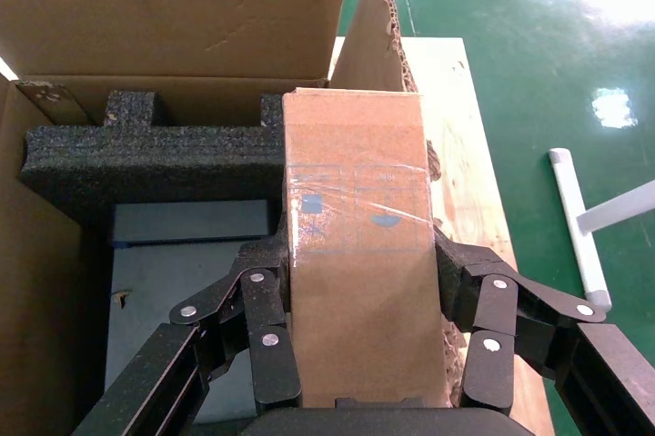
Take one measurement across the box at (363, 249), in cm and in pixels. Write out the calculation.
Real size ≈ 5.1 cm
Edges: (290, 256), (433, 243)
Size in pixels = √((433 - 290)² + (256 - 243)²) = 144 px
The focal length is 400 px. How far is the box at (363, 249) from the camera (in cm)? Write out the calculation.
Distance from the camera = focal length × real size / size in pixels = 400 × 5.1 / 144 = 14.2 cm
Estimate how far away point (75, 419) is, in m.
0.388
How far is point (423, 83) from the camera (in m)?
1.094
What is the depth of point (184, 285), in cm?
39.5
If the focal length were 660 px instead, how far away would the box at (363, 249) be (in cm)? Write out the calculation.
Distance from the camera = focal length × real size / size in pixels = 660 × 5.1 / 144 = 23.4 cm
